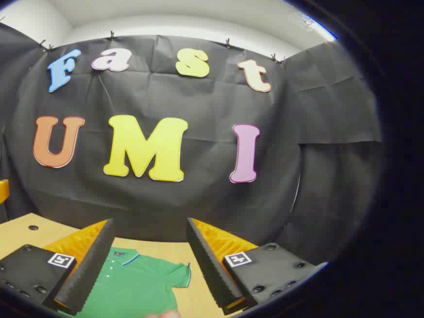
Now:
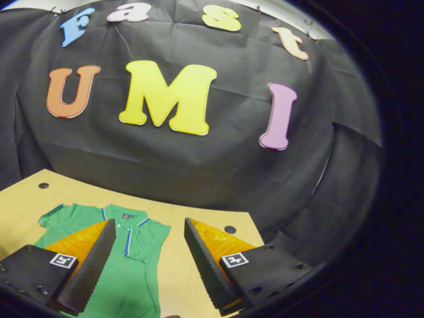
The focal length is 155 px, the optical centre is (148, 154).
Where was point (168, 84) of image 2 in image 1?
[146, 138]
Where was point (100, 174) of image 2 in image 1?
[87, 220]
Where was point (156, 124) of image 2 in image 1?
[137, 174]
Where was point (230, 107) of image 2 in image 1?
[201, 153]
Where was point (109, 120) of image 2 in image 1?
[94, 171]
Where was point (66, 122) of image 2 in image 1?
[53, 171]
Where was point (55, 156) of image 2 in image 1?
[42, 203]
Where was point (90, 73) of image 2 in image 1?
[75, 124]
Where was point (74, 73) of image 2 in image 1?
[60, 123]
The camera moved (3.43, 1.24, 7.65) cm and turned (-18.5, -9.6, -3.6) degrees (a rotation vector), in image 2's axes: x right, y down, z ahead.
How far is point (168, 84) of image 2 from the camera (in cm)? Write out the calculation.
Same point in image 1: (146, 138)
Lens distortion: too large to triangulate
Estimated depth ≈ 53.2 cm
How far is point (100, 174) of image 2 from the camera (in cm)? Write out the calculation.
Same point in image 1: (87, 220)
Lens distortion: too large to triangulate
Estimated depth ≈ 70.4 cm
